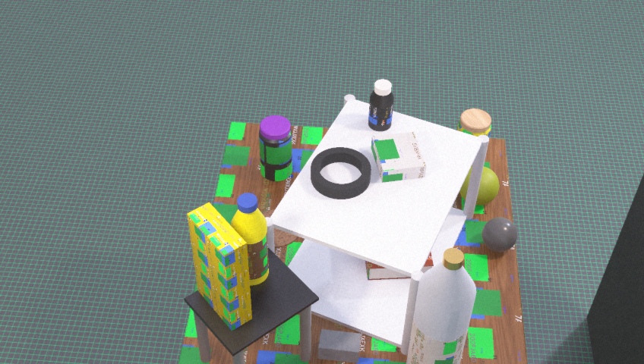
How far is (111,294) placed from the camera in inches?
94.70

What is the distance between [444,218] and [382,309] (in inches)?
8.89

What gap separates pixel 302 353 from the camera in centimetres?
150.5

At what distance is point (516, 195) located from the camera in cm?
268.9

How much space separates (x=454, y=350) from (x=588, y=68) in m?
1.986

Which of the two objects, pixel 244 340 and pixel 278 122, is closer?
pixel 244 340

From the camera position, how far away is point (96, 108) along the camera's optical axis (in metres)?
2.935

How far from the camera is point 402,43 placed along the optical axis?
10.520ft

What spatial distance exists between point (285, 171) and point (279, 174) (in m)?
0.012

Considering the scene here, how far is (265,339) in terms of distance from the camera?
1.554 m

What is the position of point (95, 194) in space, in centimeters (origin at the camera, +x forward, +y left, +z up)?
(266.3, 68.3, -3.8)

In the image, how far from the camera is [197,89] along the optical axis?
9.869 ft

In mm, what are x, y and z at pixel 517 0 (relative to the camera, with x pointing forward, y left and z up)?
(3409, -754, 701)

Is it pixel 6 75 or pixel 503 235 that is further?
pixel 6 75

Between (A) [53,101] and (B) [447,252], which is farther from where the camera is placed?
(A) [53,101]

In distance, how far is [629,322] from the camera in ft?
6.593

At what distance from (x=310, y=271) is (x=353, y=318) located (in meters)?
0.130
